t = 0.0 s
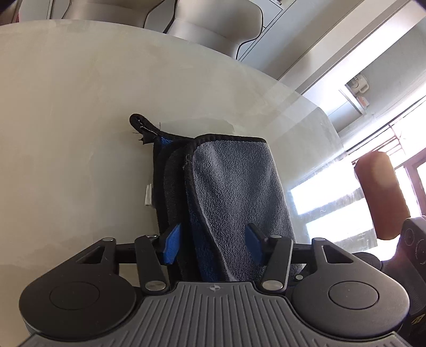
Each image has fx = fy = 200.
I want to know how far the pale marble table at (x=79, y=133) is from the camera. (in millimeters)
approximately 147mm

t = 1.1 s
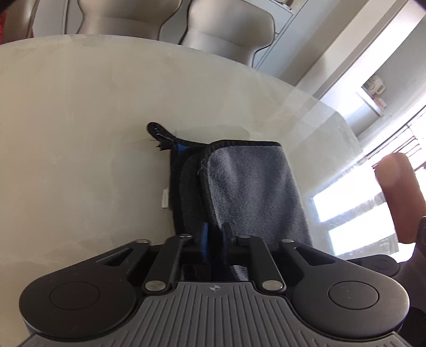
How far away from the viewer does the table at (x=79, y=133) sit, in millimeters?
approximately 160mm

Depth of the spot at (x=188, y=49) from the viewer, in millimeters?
approximately 332mm

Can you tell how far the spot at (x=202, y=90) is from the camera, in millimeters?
approximately 273mm

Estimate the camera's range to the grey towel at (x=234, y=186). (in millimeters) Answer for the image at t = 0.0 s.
approximately 195mm

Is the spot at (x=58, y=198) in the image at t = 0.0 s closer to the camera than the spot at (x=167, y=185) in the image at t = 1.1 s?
yep

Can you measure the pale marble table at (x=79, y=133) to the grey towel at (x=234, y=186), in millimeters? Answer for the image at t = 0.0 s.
approximately 156mm

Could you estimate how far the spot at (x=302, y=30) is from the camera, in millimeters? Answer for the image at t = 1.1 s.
approximately 861mm

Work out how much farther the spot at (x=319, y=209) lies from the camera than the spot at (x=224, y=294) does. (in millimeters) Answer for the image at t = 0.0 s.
approximately 239mm

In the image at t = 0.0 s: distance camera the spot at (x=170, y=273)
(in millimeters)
approximately 141mm

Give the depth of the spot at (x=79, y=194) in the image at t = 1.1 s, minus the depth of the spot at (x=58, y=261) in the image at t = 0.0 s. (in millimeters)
37mm

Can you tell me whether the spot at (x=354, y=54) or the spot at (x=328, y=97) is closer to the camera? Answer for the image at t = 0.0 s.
the spot at (x=354, y=54)

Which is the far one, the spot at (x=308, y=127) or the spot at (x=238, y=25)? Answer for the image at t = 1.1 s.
the spot at (x=238, y=25)

